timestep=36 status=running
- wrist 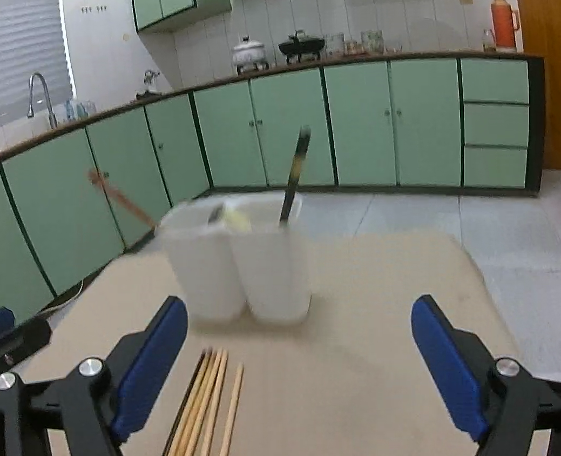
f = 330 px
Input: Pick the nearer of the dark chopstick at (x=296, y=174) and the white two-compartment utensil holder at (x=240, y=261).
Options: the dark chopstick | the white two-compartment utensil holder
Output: the dark chopstick
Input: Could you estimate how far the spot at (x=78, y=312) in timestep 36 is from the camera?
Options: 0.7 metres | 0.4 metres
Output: 0.4 metres
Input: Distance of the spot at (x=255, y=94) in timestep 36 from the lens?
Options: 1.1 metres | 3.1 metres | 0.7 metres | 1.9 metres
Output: 1.9 metres
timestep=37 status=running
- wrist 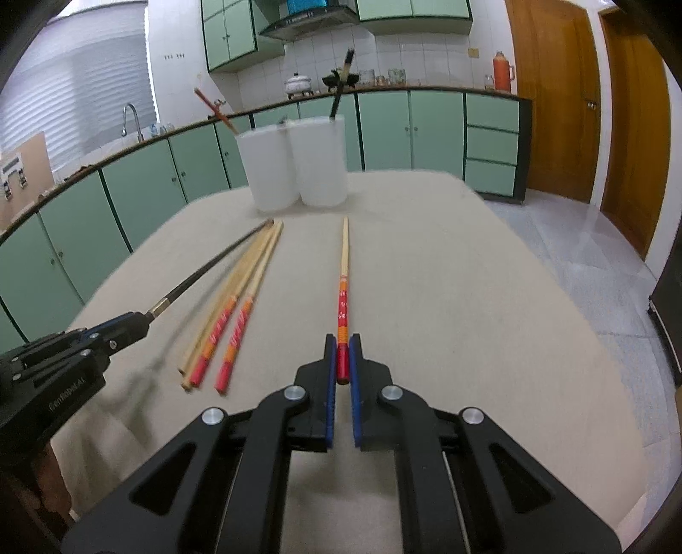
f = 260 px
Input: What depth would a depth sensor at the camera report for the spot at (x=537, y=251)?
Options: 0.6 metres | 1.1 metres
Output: 1.1 metres
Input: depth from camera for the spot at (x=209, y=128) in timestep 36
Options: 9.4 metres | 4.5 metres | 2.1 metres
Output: 2.1 metres
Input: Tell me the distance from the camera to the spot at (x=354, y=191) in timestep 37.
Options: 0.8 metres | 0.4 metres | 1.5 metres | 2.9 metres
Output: 0.4 metres
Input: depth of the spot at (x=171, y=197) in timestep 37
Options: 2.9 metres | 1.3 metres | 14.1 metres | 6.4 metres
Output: 1.3 metres
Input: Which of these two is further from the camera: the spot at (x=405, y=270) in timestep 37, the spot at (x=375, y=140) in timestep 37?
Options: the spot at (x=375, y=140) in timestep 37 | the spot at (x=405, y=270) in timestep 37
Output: the spot at (x=375, y=140) in timestep 37
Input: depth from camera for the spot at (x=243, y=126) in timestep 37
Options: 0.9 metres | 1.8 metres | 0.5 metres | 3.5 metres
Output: 1.8 metres
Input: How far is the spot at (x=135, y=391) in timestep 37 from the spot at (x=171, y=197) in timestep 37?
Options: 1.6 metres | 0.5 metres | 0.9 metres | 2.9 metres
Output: 1.6 metres
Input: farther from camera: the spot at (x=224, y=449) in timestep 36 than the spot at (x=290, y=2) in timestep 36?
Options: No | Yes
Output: No
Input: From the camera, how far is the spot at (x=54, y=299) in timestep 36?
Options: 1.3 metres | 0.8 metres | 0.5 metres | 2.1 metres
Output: 1.3 metres
